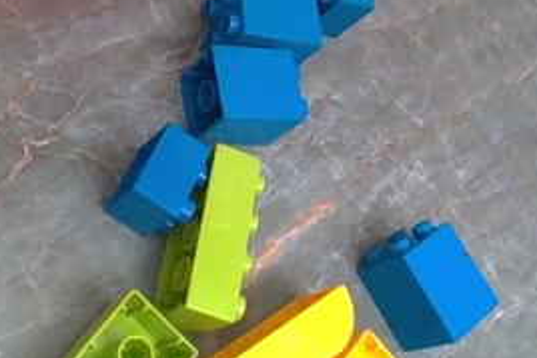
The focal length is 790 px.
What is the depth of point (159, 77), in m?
0.34
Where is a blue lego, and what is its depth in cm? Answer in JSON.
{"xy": [425, 283], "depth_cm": 30.9}
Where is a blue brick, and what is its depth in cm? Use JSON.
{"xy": [243, 99], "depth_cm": 31.1}
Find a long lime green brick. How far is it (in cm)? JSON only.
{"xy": [207, 253], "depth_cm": 27.6}
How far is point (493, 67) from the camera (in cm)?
42.7
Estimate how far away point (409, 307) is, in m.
0.32
